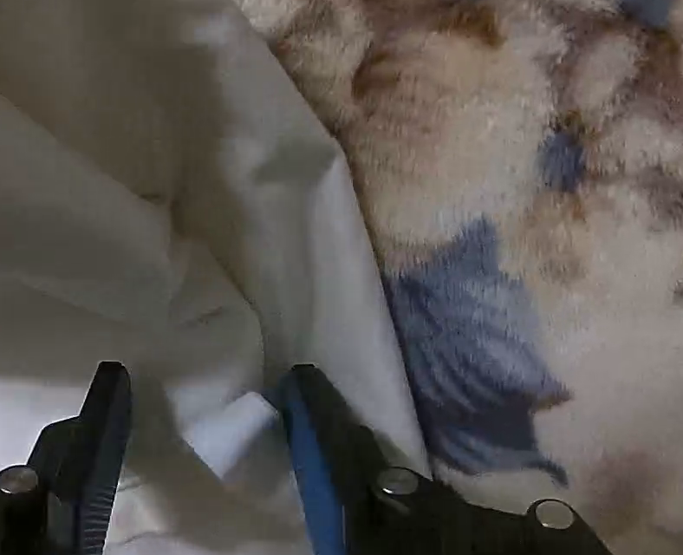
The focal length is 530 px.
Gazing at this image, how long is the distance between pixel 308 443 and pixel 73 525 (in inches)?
1.80

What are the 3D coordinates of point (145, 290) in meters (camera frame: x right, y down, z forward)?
(-0.042, 0.003, 0.110)

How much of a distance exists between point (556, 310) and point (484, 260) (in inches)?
0.71

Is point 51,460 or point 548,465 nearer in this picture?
point 51,460

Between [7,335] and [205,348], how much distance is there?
0.05m

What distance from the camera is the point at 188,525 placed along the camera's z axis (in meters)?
0.14

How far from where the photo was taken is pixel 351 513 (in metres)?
0.08

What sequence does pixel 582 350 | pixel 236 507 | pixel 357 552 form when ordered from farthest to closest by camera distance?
pixel 236 507 > pixel 582 350 > pixel 357 552

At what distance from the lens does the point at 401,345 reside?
115mm

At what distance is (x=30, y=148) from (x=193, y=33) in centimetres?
4.4

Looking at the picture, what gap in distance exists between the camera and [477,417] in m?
0.11

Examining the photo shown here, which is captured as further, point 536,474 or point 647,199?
point 536,474

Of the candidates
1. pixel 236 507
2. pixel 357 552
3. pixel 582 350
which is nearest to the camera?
pixel 357 552

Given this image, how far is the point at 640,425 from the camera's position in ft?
0.33

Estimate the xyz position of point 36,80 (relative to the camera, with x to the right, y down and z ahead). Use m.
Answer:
(-0.064, -0.043, 0.095)

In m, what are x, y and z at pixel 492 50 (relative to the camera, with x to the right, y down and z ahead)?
(0.030, -0.040, 0.089)

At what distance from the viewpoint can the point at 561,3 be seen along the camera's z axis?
81 millimetres

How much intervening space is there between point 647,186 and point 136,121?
105mm

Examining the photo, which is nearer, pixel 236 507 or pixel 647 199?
pixel 647 199

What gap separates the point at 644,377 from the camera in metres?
0.10

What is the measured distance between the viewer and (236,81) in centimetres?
10.1

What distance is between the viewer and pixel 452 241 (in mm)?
104

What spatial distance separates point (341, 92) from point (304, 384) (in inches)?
2.34
